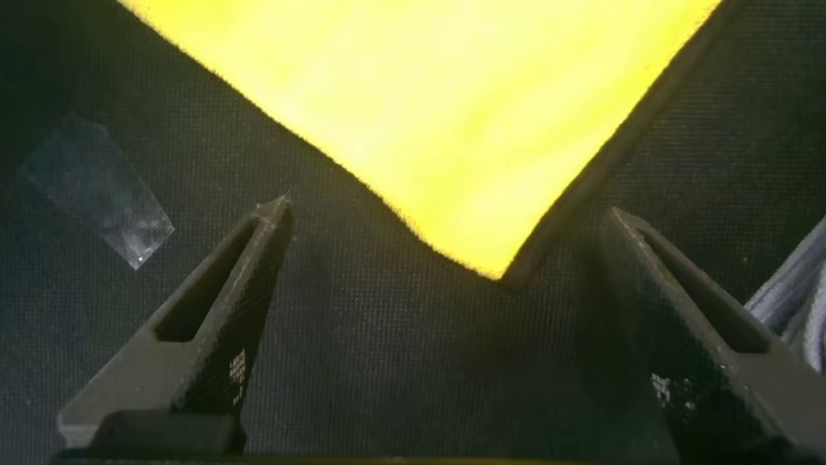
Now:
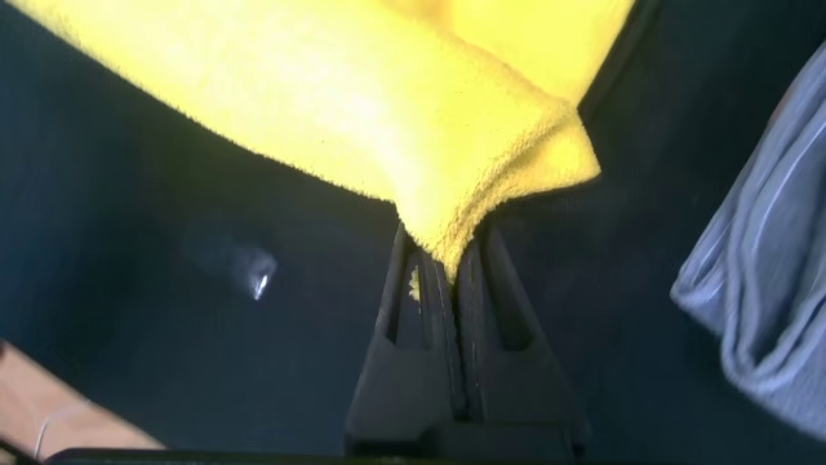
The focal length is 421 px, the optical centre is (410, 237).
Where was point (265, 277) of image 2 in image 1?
[153, 240]
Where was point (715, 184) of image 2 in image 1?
[774, 247]
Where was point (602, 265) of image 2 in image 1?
[621, 319]
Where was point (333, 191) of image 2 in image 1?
[287, 141]
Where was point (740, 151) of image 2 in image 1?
[809, 214]
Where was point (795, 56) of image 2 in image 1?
out of view
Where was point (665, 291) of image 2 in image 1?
hidden
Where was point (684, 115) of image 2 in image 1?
[756, 155]
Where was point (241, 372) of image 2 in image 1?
[80, 374]
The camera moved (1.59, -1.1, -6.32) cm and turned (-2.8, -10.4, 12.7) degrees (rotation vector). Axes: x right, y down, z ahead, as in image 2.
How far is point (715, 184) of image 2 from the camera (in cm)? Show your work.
Match in image 1: (774, 247)
Lens distortion: small
With the camera's turn undone = (774, 247) rotated by (2.8, 10.4, -12.7) degrees = (925, 119)
Parallax in x = 925 - 715 = 210 px
Pixels from centre = 925 - 410 = 515 px
Depth = (focal length * move right - pixels from centre * move ahead) / parallax = (421 * 1.59 - 515 * (-6.32)) / 210 = (669.39 - (-3254.8)) / 210 = 3924.19 / 210 = 18.7 cm
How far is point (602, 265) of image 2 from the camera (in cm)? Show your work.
Match in image 1: (621, 319)
Lens distortion: small
With the camera's turn undone = (621, 319) rotated by (2.8, 10.4, -12.7) degrees = (738, 244)
Parallax in x = 738 - 602 = 136 px
Pixels from centre = 738 - 410 = 328 px
Depth = (focal length * move right - pixels from centre * move ahead) / parallax = (421 * 1.59 - 328 * (-6.32)) / 136 = (669.39 - (-2072.96)) / 136 = 2742.35 / 136 = 20.2 cm
